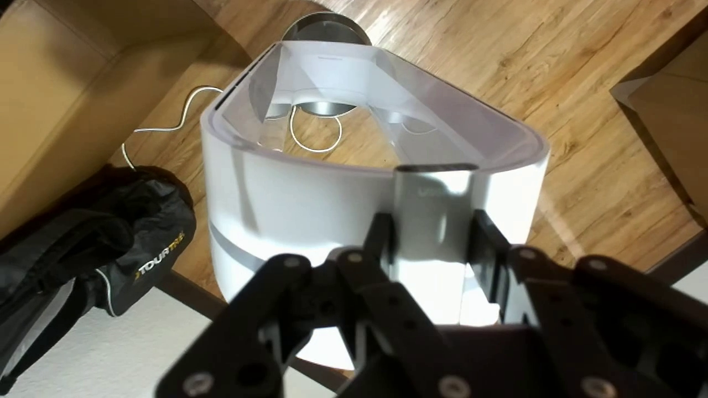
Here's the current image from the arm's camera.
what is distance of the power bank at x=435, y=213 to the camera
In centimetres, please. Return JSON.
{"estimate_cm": 15.8}

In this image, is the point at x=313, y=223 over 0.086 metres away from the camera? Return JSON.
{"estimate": true}

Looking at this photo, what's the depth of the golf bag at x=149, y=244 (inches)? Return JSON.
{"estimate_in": 40.2}

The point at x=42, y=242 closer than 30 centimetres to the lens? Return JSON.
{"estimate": false}

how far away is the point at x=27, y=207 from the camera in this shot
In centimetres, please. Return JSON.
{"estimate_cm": 63.6}

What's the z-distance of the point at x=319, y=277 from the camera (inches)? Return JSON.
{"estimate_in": 4.9}

